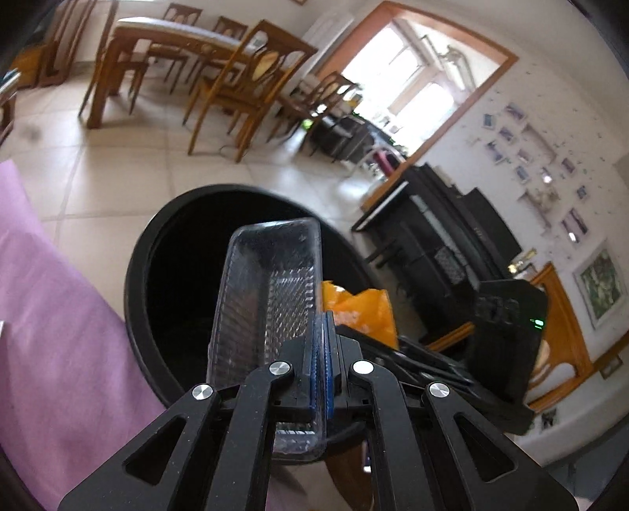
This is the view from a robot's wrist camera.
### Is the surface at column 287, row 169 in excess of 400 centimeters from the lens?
Nope.

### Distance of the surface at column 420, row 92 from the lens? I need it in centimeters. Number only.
345.6

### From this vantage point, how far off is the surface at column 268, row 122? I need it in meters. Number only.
2.545

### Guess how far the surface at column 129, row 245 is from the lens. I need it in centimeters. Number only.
81.9

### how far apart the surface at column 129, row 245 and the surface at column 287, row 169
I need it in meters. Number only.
1.546

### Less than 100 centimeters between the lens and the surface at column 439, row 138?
Nope.

